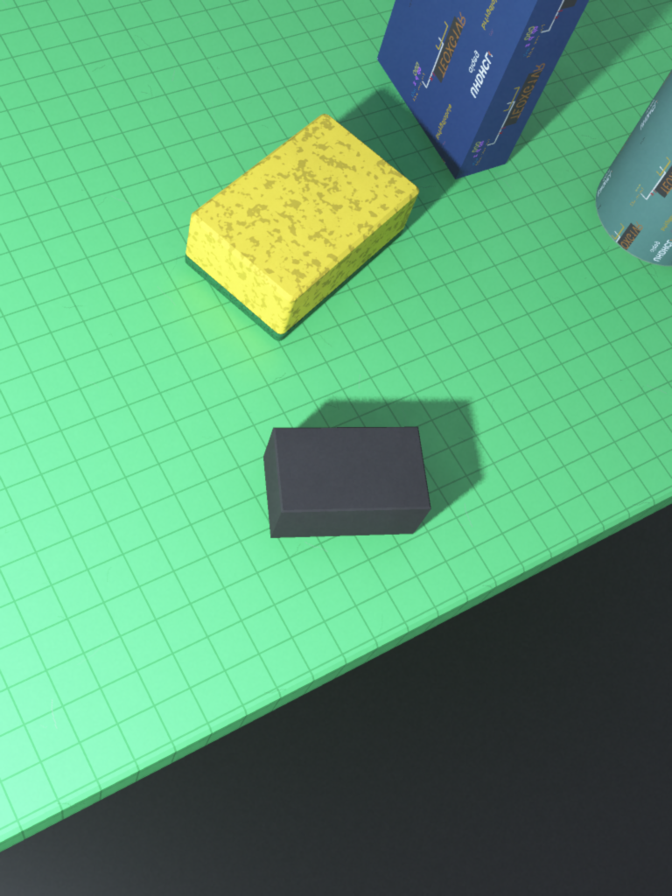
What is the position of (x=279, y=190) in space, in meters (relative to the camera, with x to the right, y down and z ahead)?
(-0.028, -0.129, 0.562)

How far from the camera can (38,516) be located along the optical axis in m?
0.504

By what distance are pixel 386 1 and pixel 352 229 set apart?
21.5 cm

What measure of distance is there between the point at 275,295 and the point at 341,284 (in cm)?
5.8

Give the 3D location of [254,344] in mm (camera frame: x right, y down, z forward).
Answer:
(-41, -52, 566)

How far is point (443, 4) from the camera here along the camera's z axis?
59.2 centimetres

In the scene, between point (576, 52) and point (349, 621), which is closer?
point (349, 621)

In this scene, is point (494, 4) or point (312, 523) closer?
point (312, 523)

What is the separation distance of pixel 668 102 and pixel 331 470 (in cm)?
26.0

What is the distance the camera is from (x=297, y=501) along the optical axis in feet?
1.630

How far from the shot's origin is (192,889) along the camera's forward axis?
42.05 inches

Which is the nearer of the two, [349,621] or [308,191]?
[349,621]

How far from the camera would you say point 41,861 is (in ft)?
3.452

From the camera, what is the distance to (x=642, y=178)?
601 millimetres

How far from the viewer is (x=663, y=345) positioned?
62.0 centimetres

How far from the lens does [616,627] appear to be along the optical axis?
1.280 m

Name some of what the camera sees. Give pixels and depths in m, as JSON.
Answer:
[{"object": "box", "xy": [345, 481], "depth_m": 0.506}]

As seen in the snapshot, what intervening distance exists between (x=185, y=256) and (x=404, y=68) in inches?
7.19
